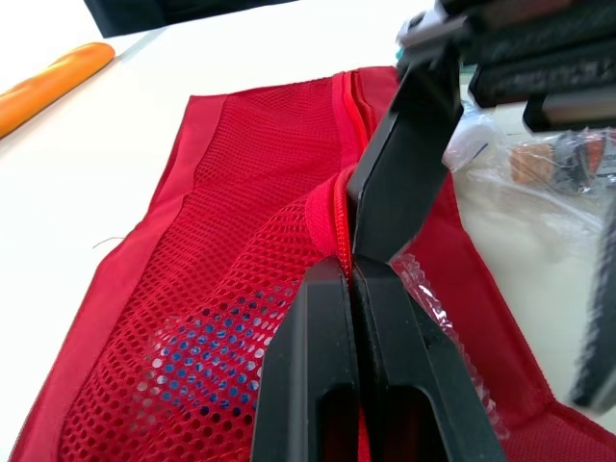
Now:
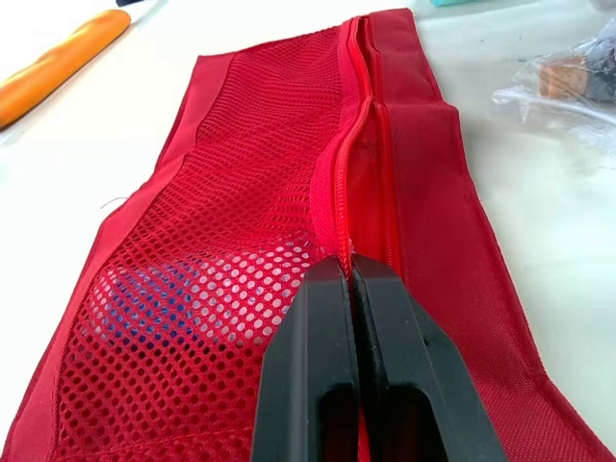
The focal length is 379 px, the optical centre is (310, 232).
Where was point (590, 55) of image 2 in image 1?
[556, 149]
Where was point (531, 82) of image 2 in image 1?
[503, 166]
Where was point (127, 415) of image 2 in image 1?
out of view
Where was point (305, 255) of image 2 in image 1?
hidden
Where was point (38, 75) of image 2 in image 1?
[12, 103]
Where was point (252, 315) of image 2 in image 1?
hidden
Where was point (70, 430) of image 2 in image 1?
out of view
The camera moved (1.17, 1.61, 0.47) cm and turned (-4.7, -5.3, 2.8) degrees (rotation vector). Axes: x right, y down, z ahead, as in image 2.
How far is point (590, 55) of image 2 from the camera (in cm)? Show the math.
In image 1: (556, 149)
Lens distortion: small
Without the rotation = (556, 149) rotated by (4.7, 5.3, -2.8) degrees = (610, 95)
Parallax in y = 95 - 55 = 40 px
Pixels from centre = 95 - 232 = -137 px
Depth = (focal length * move down - pixels from centre * move ahead) / parallax = (379 * 1.61 - (-137) * 0.47) / 40 = (610.19 - (-64.39)) / 40 = 674.58 / 40 = 16.9 cm
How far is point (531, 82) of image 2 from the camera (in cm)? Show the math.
In image 1: (503, 166)
Lens distortion: small
Without the rotation = (503, 166) rotated by (4.7, 5.3, -2.8) degrees = (549, 118)
Parallax in y = 118 - 82 = 36 px
Pixels from centre = 118 - 232 = -114 px
Depth = (focal length * move down - pixels from centre * move ahead) / parallax = (379 * 1.61 - (-114) * 0.47) / 36 = (610.19 - (-53.58)) / 36 = 663.77 / 36 = 18.4 cm
